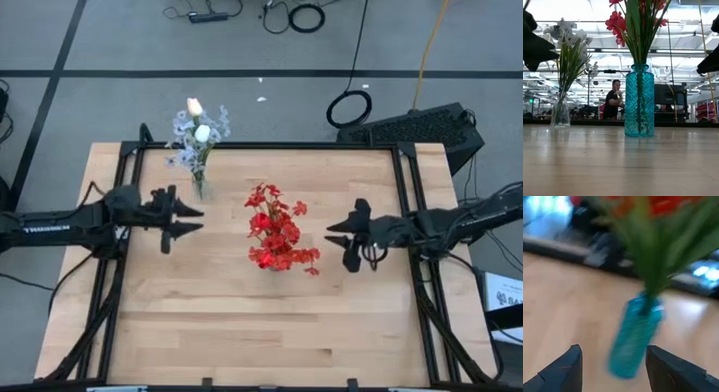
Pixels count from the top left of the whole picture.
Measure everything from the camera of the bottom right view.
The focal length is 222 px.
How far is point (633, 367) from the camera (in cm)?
33.7
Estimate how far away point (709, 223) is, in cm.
24.4
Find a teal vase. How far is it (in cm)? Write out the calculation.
Position in the image: (634, 343)
Edge pixels: (618, 330), (649, 342)
Apparent size = sqrt((649 - 618)**2 + (342 - 330)**2) = 33 px
Real size ~ 4.8 cm
Distance = focal length * real size / apparent size = 222 * 4.8 / 33 = 32.3 cm
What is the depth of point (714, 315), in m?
0.63
